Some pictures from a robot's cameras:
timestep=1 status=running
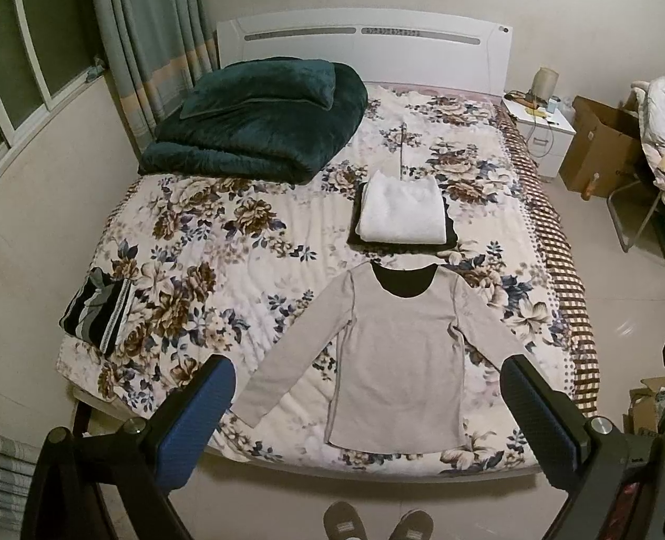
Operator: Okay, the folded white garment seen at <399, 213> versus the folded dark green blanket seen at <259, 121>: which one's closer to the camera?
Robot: the folded white garment
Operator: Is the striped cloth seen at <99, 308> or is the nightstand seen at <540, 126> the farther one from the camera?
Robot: the nightstand
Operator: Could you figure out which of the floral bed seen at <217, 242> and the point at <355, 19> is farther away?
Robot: the point at <355, 19>
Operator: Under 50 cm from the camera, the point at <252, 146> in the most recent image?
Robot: nope
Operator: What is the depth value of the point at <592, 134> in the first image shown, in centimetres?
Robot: ~131.9 cm
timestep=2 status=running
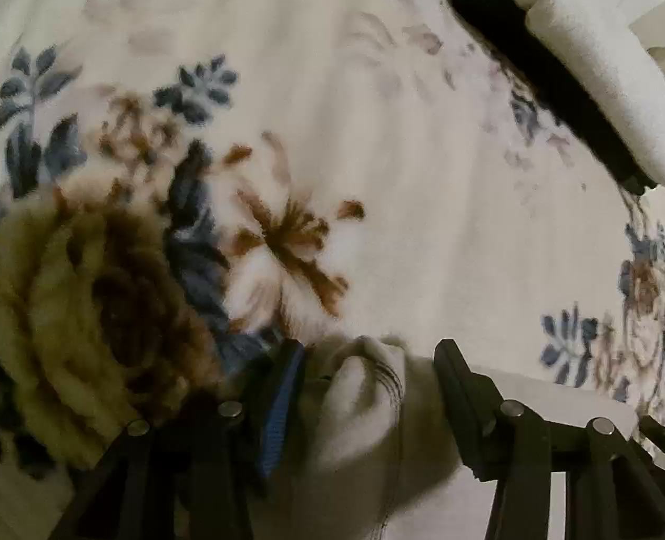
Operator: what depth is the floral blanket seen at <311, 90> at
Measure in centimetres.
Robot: ~12.1 cm
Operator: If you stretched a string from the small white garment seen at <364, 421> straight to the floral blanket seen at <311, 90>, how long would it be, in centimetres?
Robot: ~13.1 cm
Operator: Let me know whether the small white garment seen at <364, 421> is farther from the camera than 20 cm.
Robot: nope
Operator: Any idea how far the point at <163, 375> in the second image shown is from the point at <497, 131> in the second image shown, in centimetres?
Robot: ~20.8 cm
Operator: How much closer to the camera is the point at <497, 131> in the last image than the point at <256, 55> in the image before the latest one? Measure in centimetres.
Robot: 148.8 cm
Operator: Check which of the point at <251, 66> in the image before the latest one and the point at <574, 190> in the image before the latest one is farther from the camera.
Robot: the point at <574, 190> in the image before the latest one
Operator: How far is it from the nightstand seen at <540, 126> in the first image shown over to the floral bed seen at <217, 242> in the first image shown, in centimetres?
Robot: ~175.2 cm
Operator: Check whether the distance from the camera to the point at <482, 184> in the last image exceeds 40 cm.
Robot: nope
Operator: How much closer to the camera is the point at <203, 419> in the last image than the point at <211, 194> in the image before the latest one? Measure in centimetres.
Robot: 103.8 cm
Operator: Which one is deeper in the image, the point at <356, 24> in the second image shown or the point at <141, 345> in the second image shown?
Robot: the point at <356, 24> in the second image shown
